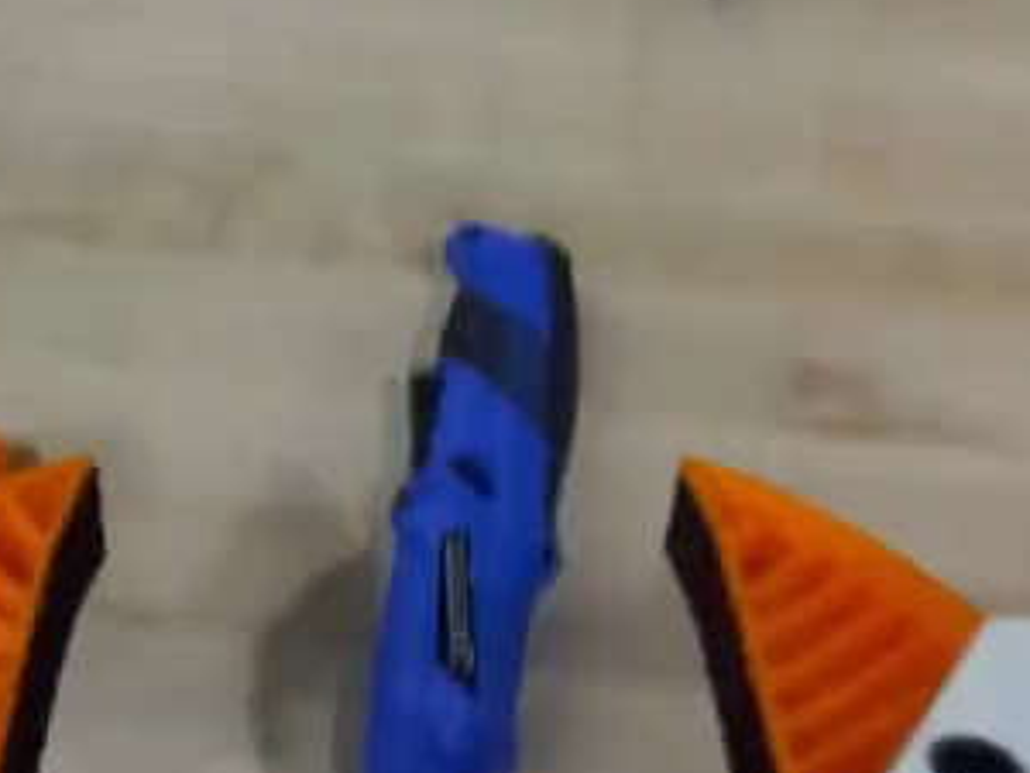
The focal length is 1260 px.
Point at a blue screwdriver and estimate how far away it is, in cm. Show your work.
Pixel: (499, 386)
Edges: (398, 553), (551, 574)
Size in the image = sqrt((551 - 398)^2 + (574 - 553)^2) = 154 px
Real size ≈ 5.0 cm
Distance from the camera = focal length * real size / size in the image = 1260 * 5.0 / 154 = 40.9 cm
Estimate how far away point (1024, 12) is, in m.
0.485
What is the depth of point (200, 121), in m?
0.475
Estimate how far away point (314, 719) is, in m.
0.425
